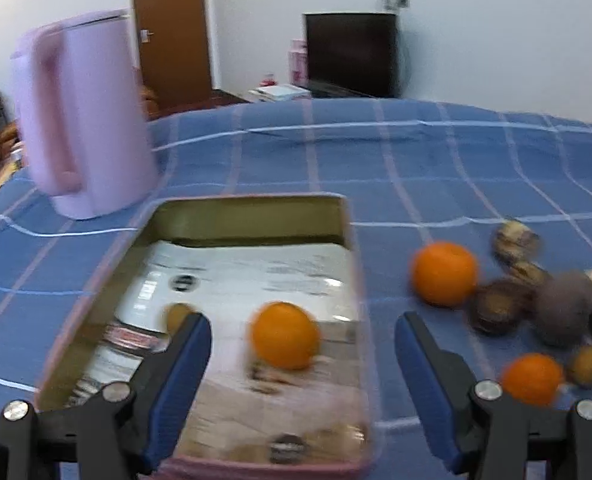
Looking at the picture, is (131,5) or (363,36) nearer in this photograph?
(363,36)

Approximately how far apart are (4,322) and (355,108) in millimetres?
437

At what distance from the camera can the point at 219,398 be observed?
0.178 m

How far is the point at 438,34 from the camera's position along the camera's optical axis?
4.357 ft

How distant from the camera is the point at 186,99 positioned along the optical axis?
398.9cm

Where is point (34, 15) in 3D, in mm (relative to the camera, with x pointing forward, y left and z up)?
(2557, 2776, 2329)

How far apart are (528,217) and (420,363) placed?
303 mm

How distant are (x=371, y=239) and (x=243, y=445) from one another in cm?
19.2

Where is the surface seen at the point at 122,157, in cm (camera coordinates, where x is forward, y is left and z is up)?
(34.5, 18.2, 8.4)

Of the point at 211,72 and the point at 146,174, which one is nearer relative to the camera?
the point at 146,174

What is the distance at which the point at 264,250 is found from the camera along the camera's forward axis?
0.286m

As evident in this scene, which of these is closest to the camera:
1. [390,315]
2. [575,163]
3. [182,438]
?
[182,438]

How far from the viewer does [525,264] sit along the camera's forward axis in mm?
222

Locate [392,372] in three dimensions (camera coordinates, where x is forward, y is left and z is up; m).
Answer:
(0.189, -0.053, -0.074)

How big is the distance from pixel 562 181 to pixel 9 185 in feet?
2.368

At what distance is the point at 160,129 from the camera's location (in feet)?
1.478

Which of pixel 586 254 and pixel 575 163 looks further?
pixel 575 163

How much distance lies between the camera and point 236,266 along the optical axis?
27.1 centimetres

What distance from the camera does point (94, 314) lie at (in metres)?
0.181

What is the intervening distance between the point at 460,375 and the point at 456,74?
62.75 inches

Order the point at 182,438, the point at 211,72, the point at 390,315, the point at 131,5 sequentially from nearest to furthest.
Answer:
1. the point at 182,438
2. the point at 390,315
3. the point at 131,5
4. the point at 211,72

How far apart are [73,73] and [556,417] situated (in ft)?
1.284

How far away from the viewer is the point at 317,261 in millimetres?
271
